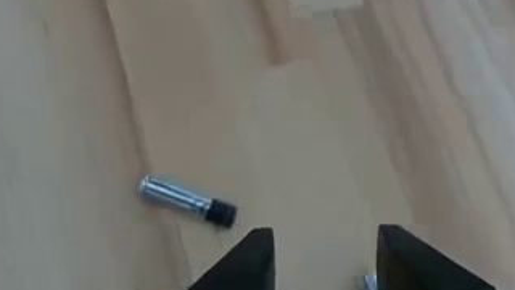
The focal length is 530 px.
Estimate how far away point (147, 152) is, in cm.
23.8
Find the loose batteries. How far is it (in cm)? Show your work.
Position in the image: (187, 198)
Edges: (141, 185), (235, 218)
Apparent span = √((235 − 141)² + (218 − 185)²) = 100 px
True span ≈ 4.3 cm
Depth = focal length × true span ÷ apparent span = 530 × 4.3 ÷ 100 = 22.8 cm
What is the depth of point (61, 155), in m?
0.23
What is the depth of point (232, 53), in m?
0.26
